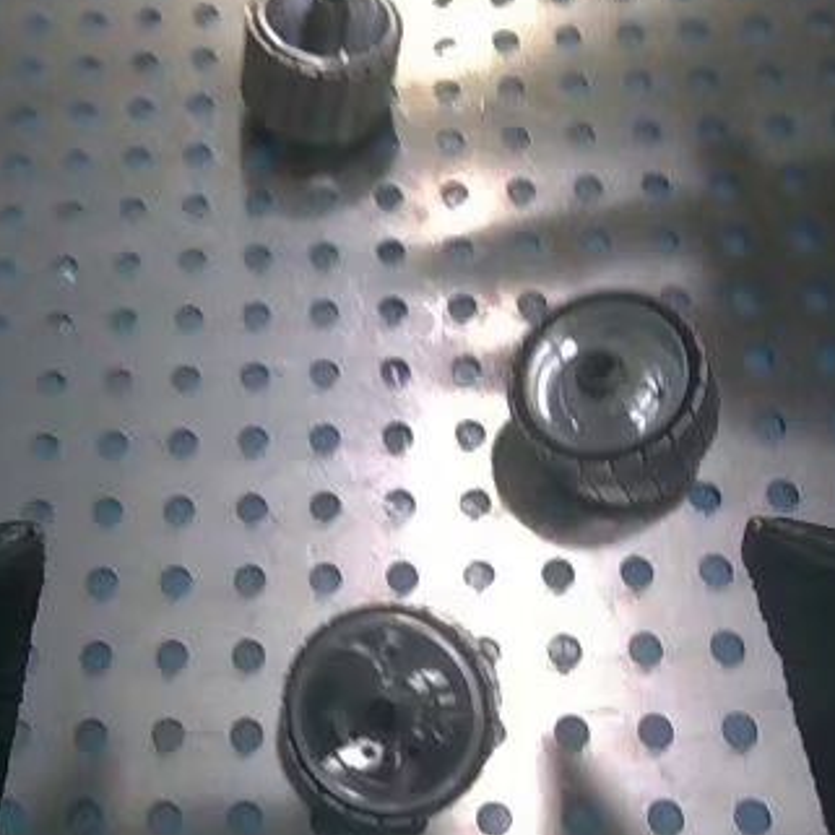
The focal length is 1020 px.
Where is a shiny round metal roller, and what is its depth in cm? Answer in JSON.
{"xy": [394, 701], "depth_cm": 17.4}
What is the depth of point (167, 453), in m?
0.208
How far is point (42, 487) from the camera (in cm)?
20.7
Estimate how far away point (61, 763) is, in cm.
18.6
